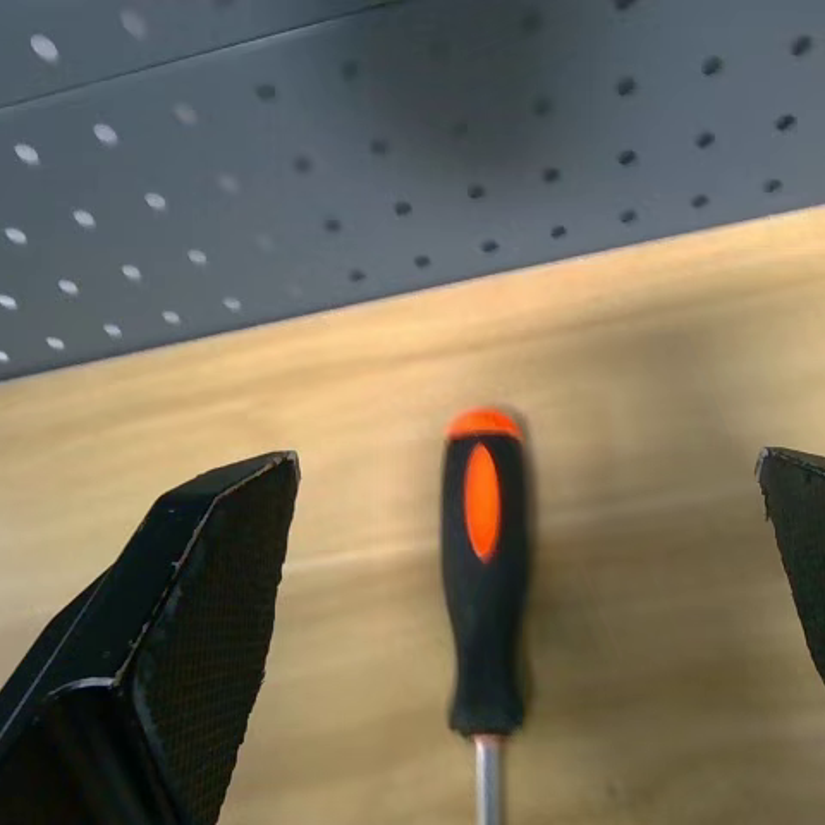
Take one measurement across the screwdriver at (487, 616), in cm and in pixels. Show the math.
Actual size: about 2.0 cm
Edge pixels: (449, 616), (521, 616)
Size in pixels = 521 - 449 = 72 px
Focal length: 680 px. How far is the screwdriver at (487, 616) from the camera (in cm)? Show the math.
Depth = focal length * actual size / size in pixels = 680 * 2.0 / 72 = 18.9 cm
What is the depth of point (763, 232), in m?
0.245
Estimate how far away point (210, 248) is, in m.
0.244
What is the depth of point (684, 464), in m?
0.208
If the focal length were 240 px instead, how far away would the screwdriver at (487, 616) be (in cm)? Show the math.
Depth = focal length * actual size / size in pixels = 240 * 2.0 / 72 = 6.7 cm
